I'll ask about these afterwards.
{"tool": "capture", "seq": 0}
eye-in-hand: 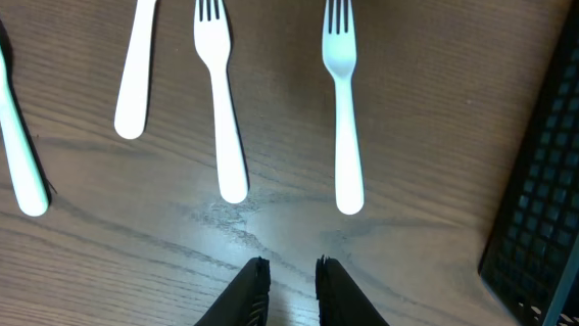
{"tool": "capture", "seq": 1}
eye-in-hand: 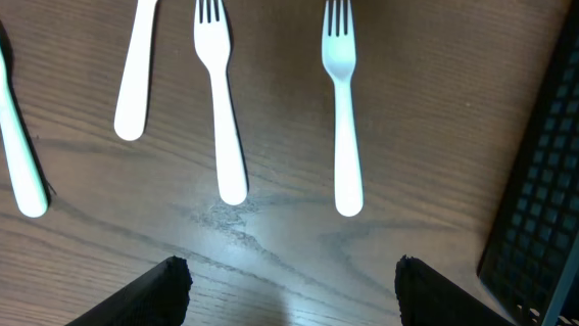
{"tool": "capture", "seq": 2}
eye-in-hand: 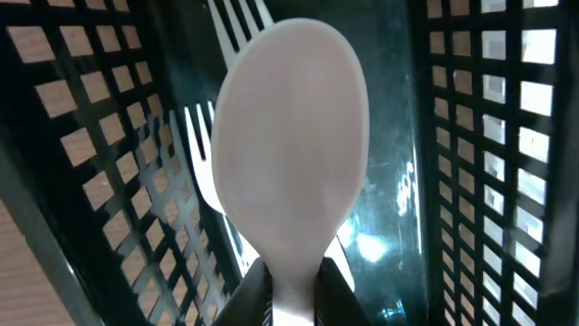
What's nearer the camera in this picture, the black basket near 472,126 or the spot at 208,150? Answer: The black basket near 472,126.
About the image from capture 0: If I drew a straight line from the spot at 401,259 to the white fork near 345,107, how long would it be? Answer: 13.4 centimetres.
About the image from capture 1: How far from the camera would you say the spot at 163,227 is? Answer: 26.8 centimetres.
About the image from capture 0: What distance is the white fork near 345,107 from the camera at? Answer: 25.5 centimetres.
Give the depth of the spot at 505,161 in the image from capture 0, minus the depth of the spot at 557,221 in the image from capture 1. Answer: 5.7 centimetres.
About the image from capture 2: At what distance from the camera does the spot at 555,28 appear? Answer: 7.2 centimetres.
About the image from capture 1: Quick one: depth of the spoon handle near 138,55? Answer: 24.6 centimetres.
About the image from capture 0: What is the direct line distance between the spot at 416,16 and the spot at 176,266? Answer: 27.4 centimetres.
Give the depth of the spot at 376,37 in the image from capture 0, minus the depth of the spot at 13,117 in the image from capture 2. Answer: 18.2 centimetres.
